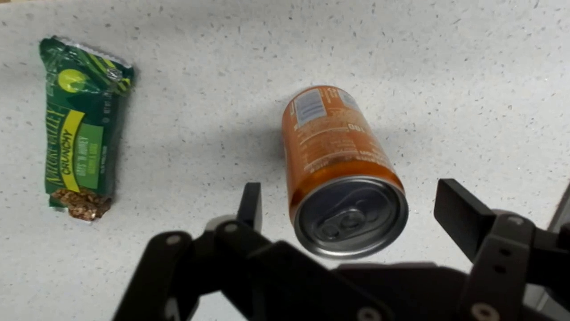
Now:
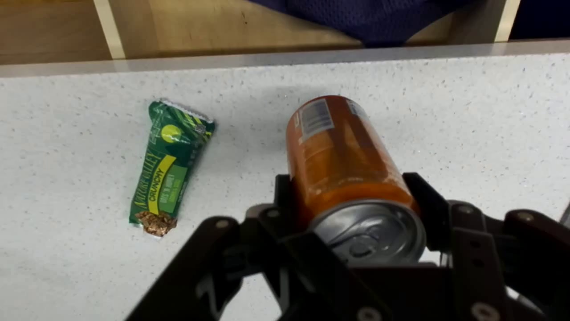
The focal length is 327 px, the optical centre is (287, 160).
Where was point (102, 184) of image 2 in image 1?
[11, 161]
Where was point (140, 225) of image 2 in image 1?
[64, 209]
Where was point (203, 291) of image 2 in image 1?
on the gripper
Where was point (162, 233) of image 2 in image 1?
[92, 217]
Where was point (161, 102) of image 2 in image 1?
[55, 40]
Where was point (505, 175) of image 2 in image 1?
[510, 116]
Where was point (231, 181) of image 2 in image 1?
[171, 146]
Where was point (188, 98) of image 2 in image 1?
[95, 35]
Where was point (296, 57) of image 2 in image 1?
out of view
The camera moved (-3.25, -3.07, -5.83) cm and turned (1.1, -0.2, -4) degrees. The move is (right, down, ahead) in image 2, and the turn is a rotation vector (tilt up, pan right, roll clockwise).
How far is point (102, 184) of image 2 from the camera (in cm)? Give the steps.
In image 1: (11, 161)
Lens distortion: small
With the camera's turn undone = (11, 161) rotated by (-1.1, 0.2, 4) degrees = (13, 148)
Disparity in x = 13 - 102 = -89 px
Pixels from centre = 13 - 287 = -274 px
Depth = (focal length × move right - pixels from centre × move ahead) / disparity = (327 × (-3.25) - (-274) × (-5.83)) / (-89) = (-1062.75 - 1597.42) / (-89) = -2660.17 / (-89) = 29.9 cm
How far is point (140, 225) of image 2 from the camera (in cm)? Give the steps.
In image 1: (64, 209)
Lens distortion: small
With the camera's turn undone = (64, 209) rotated by (-1.1, 0.2, 4) degrees = (62, 200)
Disparity in x = 62 - 140 = -78 px
Pixels from centre = 62 - 287 = -225 px
Depth = (focal length × move right - pixels from centre × move ahead) / disparity = (327 × (-3.25) - (-225) × (-5.83)) / (-78) = (-1062.75 - 1311.75) / (-78) = -2374.5 / (-78) = 30.4 cm
